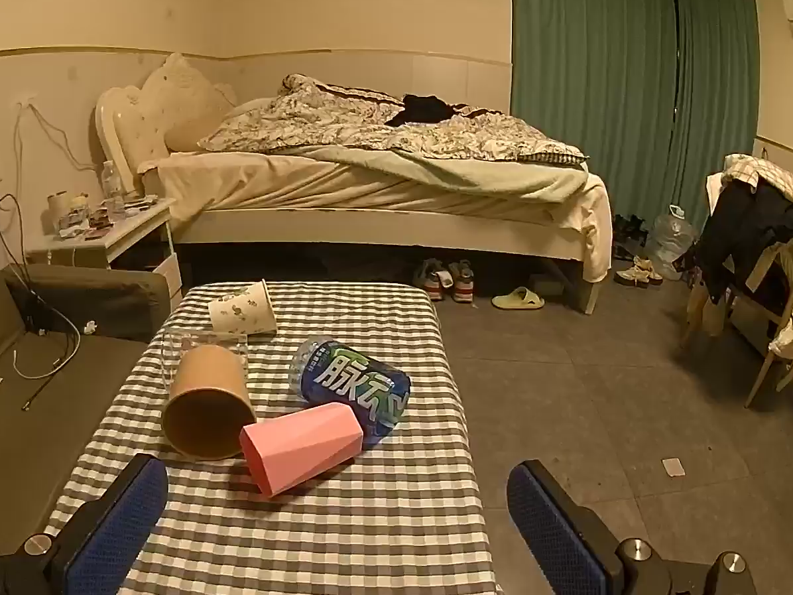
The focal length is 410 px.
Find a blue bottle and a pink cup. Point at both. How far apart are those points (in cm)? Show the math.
Blue bottle: pixel (356, 389), depth ≈ 37.3 cm
Pink cup: pixel (303, 445), depth ≈ 32.5 cm
Gap in the image plane ≈ 6.0 cm
Depth gap = 37.3 - 32.5 = 4.8 cm
Distance = √(gap in the image plane² + depth gap²) = √(6.0² + 4.8²) = 7.7 cm
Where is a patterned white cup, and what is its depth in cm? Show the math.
Pixel: (241, 308)
Opposite edges: (211, 326), (271, 306)
Size in the image = √((271 - 211)² + (326 - 306)²) = 63 px
Physical size ≈ 8.2 cm
Distance = focal length · physical size / size in the image = 410 · 8.2 / 63 = 53.4 cm
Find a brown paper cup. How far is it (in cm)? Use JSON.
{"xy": [205, 403], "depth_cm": 40.7}
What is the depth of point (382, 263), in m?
1.834
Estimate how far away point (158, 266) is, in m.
1.432
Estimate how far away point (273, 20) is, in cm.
223.7
